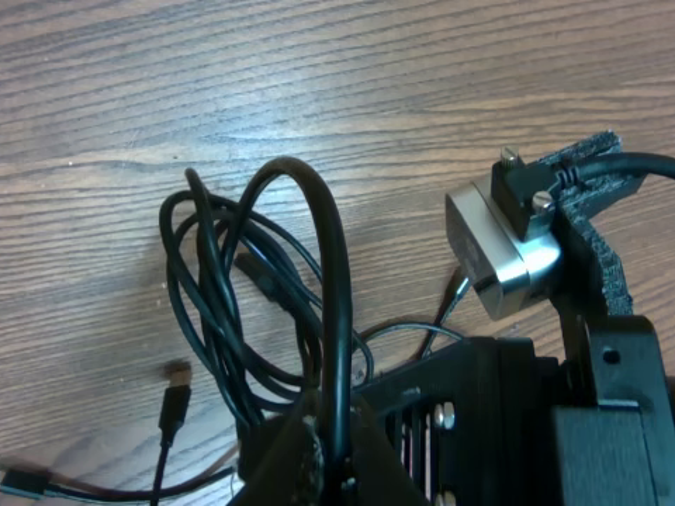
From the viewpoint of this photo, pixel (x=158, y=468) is 0.28m away.
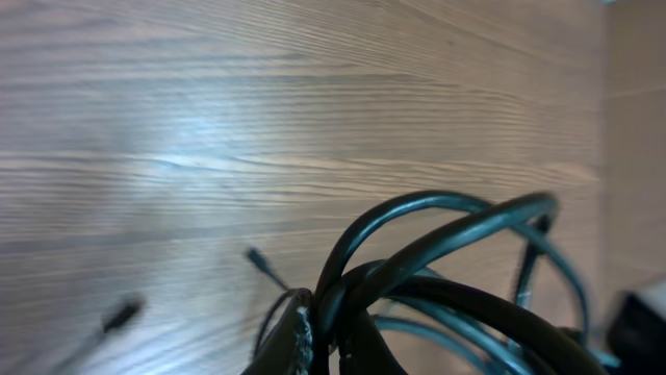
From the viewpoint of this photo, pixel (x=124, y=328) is 0.31m away.
